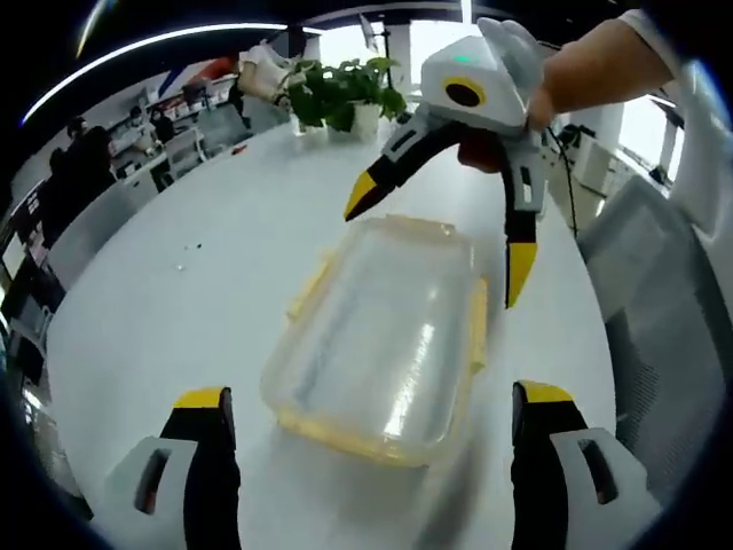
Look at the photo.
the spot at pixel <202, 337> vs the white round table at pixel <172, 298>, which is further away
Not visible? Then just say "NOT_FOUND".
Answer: Between the spot at pixel <202, 337> and the white round table at pixel <172, 298>, the object deeper in the scene is the white round table at pixel <172, 298>.
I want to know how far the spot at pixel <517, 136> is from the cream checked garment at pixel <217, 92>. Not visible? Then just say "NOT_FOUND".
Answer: NOT_FOUND
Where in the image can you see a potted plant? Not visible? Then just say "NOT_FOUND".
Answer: <344, 97>
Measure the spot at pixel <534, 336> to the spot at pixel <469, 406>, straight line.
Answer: The spot at pixel <534, 336> and the spot at pixel <469, 406> sit about 101 mm from each other.
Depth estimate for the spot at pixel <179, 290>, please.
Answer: The spot at pixel <179, 290> is at a depth of 258 mm.
